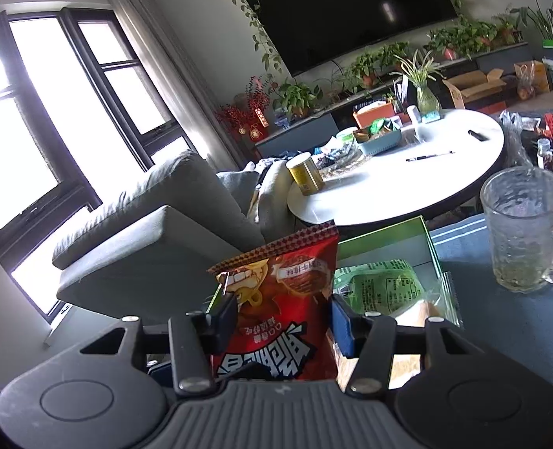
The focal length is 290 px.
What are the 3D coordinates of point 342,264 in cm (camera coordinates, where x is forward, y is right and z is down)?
(33.5, 7.8, 4.7)

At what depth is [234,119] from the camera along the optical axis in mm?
2292

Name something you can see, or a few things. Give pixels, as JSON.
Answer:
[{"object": "blue cloth counter", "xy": [521, 339]}]

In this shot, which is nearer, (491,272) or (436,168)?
(491,272)

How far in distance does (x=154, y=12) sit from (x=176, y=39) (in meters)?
0.370

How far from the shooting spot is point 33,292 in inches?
34.11

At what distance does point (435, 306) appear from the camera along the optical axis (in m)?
0.185

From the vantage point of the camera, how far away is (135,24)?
1.744 m

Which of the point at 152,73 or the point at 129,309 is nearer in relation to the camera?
the point at 129,309

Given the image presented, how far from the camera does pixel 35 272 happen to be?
91.3 centimetres

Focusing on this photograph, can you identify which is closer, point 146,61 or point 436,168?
point 436,168

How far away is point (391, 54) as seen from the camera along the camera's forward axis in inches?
72.85

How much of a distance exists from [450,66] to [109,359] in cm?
252.4

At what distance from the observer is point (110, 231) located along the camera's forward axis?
1.945 ft

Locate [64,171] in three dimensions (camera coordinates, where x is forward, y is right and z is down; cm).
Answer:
(116.5, -106.3, -26.9)

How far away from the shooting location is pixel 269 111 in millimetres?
2302

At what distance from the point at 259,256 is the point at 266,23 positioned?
244.2 cm

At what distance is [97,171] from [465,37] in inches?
110.52
